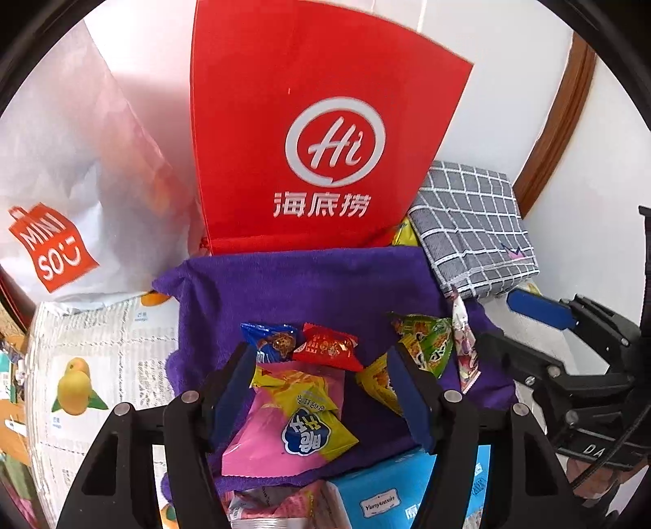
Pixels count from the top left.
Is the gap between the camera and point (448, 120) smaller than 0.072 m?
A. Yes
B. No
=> B
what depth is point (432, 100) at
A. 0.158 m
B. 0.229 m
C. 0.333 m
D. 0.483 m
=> A
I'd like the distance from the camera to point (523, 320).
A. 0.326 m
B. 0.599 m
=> A
